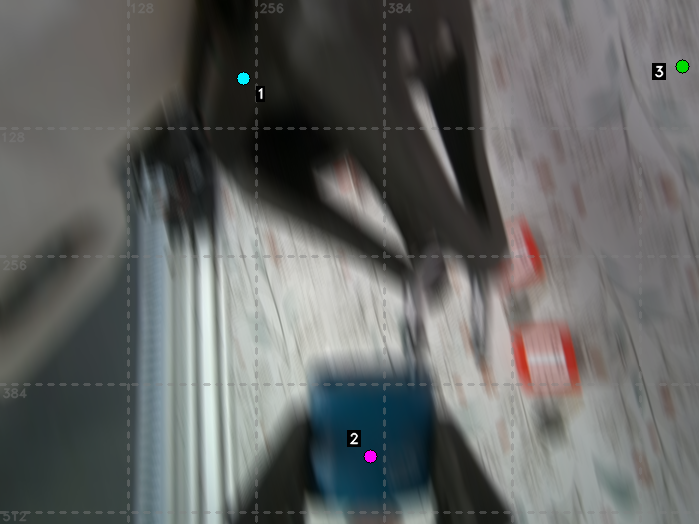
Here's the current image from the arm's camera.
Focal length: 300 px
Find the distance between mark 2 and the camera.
8.6 cm
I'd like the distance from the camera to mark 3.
27.2 cm
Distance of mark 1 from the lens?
7.6 cm
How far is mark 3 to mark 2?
44.3 cm
